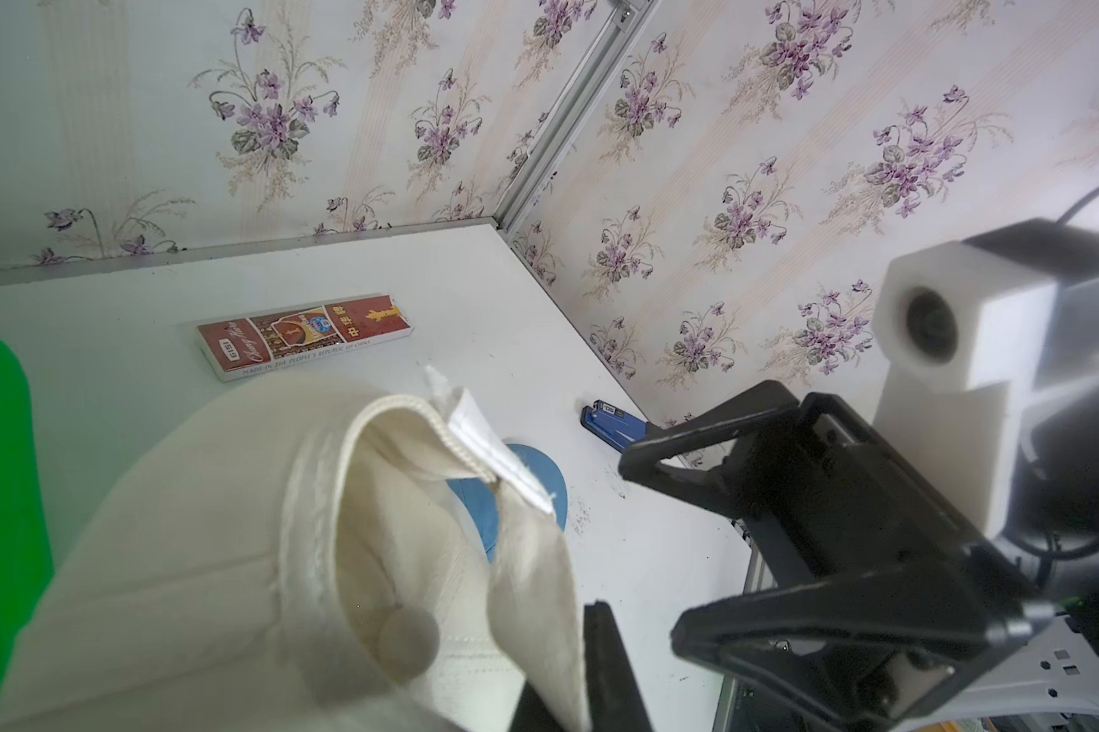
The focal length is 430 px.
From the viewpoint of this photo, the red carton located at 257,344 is 0.389 metres away.
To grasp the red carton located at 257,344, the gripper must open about 0.055 metres.
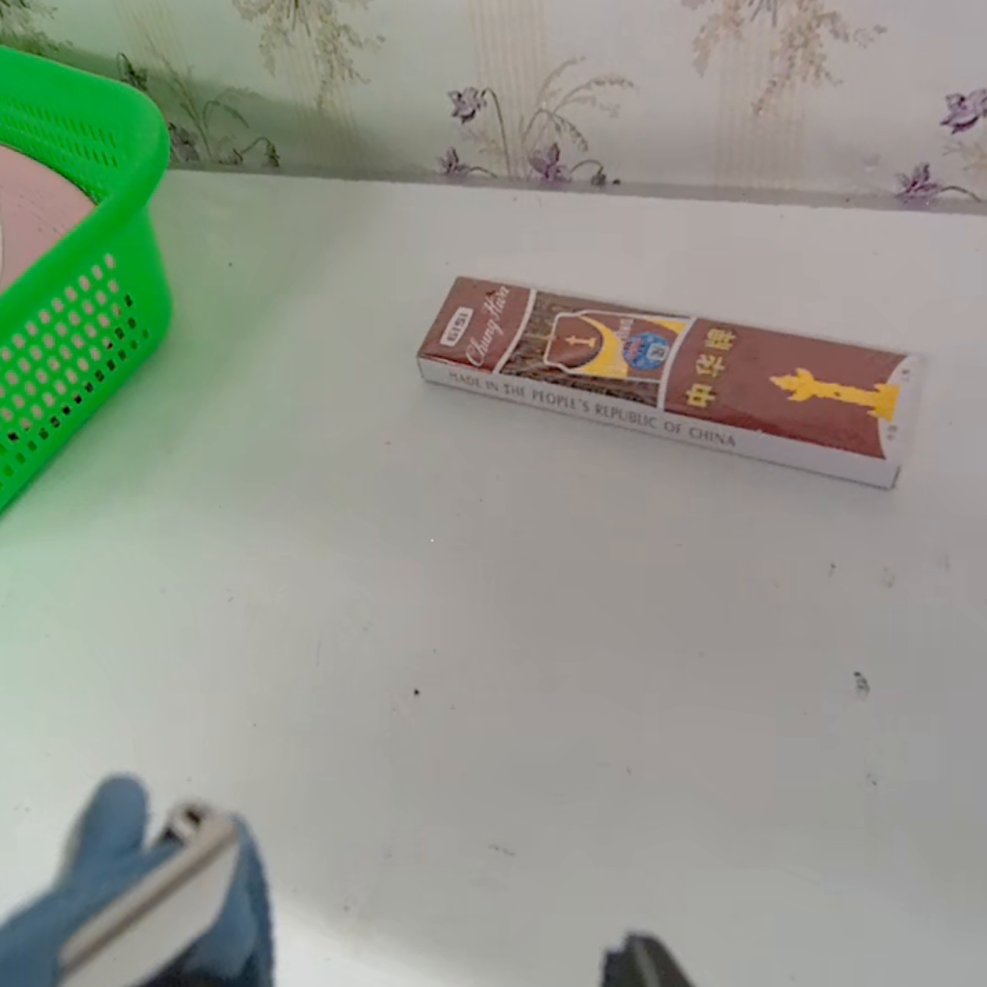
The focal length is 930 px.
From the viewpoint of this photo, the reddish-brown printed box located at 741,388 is 0.356 metres away.
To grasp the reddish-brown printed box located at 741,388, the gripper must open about 0.051 metres.
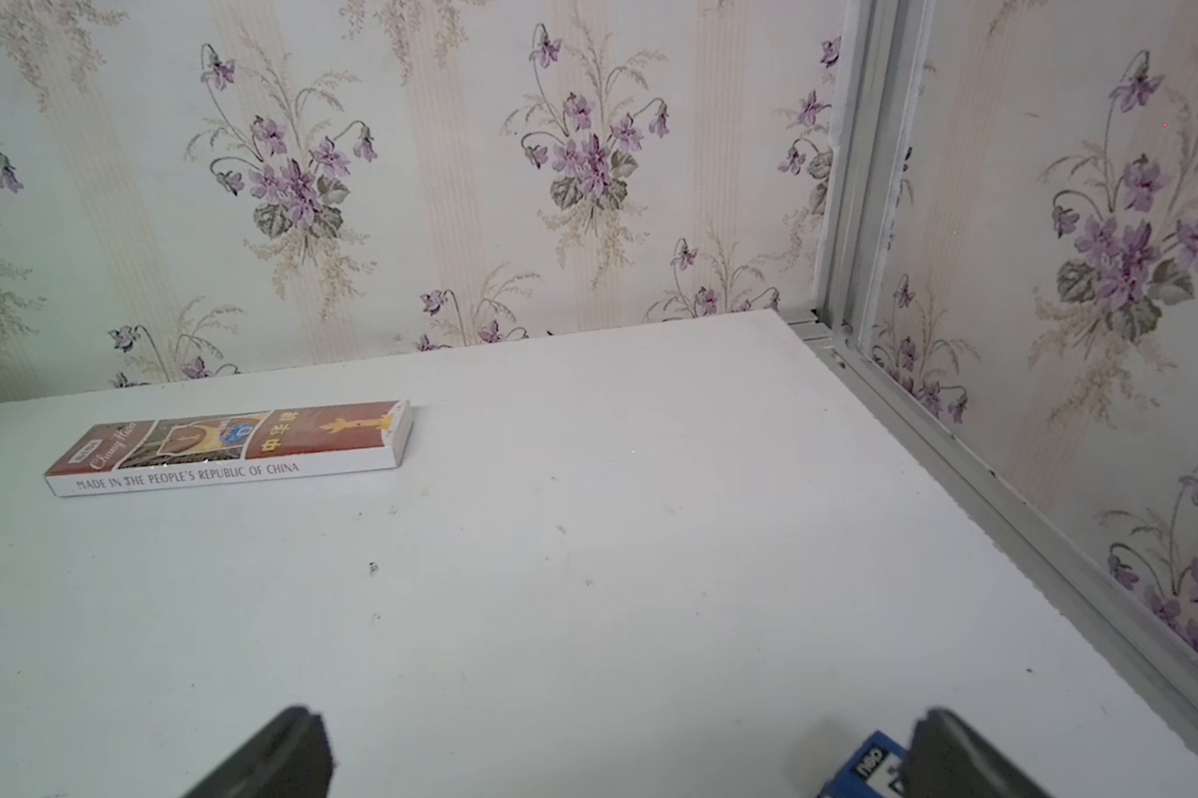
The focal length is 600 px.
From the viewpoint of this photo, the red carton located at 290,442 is 0.352 metres away.
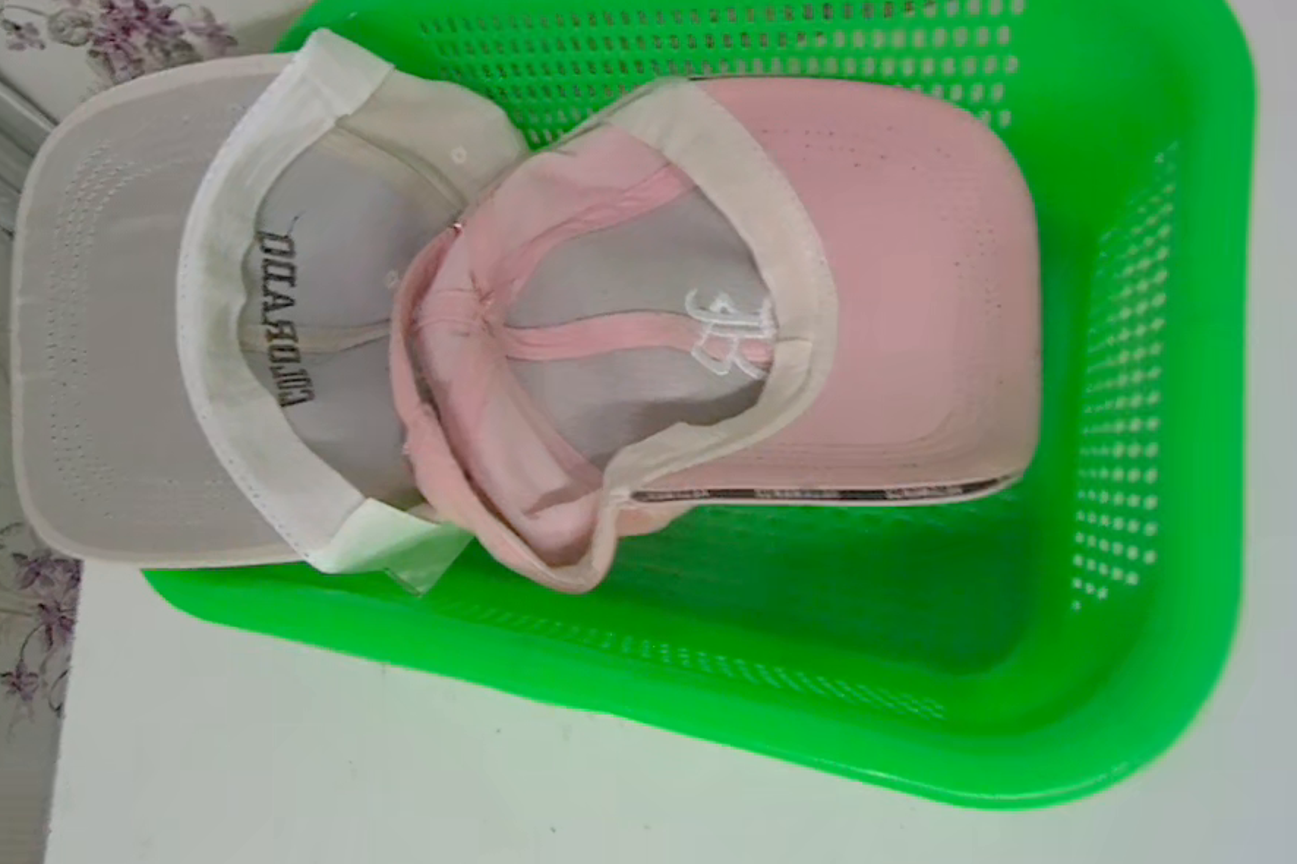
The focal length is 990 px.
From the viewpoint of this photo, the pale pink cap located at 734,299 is 0.408 metres away.
